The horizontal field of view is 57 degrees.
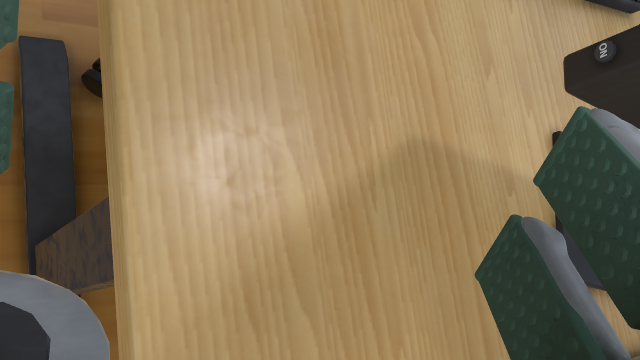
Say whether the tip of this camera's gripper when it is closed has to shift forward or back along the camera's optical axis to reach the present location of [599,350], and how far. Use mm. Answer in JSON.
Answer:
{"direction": "back", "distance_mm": 19}

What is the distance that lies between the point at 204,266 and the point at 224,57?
0.161 metres

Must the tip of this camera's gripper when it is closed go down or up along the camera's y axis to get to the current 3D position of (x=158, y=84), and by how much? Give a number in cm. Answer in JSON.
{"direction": "up", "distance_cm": 5.8}

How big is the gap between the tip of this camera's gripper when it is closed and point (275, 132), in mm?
346

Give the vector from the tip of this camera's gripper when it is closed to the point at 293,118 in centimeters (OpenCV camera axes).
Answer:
(-1.5, -4.0, 35.6)

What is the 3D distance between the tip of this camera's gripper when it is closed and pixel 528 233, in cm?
5.9

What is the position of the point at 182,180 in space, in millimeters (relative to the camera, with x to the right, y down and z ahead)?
(-97, 0, 420)

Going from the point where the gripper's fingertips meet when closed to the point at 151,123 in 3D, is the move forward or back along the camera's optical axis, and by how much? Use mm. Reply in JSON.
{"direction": "forward", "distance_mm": 287}

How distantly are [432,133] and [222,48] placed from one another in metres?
0.223

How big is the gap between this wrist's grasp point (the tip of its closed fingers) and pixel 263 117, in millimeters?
345

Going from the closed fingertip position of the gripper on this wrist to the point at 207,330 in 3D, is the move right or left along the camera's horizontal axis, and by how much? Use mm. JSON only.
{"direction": "left", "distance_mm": 71}

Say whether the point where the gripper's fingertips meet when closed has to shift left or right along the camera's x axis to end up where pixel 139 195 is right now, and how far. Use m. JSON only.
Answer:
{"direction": "left", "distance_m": 0.115}

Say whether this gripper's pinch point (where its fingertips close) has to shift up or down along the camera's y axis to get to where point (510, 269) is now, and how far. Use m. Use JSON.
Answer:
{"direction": "down", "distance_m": 0.030}

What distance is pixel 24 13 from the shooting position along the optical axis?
3.630 feet

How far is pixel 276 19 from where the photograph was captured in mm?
496

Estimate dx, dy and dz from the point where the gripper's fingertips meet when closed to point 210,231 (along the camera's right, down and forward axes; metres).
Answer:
(-0.072, 0.046, 0.295)

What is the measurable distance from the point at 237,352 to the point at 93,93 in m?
0.865

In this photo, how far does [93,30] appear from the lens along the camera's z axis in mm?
1174

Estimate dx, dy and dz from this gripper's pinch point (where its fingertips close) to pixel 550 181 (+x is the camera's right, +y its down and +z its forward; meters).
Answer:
(0.057, 0.010, 0.002)

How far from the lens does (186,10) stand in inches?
17.71
